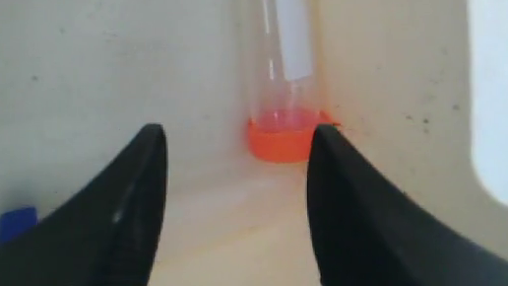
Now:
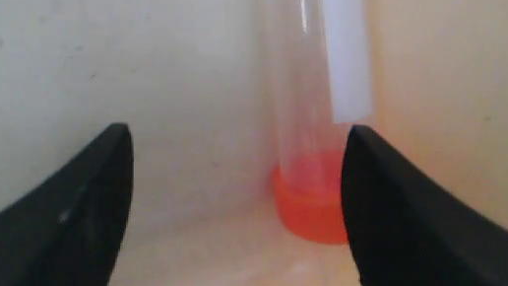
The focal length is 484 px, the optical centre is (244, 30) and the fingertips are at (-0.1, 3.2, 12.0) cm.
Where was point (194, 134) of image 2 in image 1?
[192, 96]
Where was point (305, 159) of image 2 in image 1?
[268, 109]
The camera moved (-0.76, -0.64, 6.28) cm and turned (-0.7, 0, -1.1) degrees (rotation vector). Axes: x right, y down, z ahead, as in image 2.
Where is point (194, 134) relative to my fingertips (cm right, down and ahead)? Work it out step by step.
Same point in image 1: (192, 96)
Lens distortion: small
Without the rotation = (192, 96) rotated by (0.7, 0, 1.1) degrees = (191, 89)
Shift in y = 89 - 134 = -45 px
Pixels from centre = 89 - 30 = 59 px
Depth = (focal length * move down - pixels from centre * move ahead) / shift = (484 * (-0.64) - 59 * 6.28) / (-45) = (-309.76 - 370.52) / (-45) = -680.28 / (-45) = 15.1 cm
Right of the camera = (x - centre x) * depth / focal length = (194 - 244) * 15.1 / 484 = -1.6 cm
Down from the camera = (y - centre y) * depth / focal length = (134 - 30) * 15.1 / 484 = 3.2 cm
From the fingertips = (right, down, depth) - fingertips = (-1.6, 3.2, 15.1) - (-0.1, 3.2, 12.0) = (-1.5, 0.0, 3.1) cm
Is that point where the fingertips would close? no
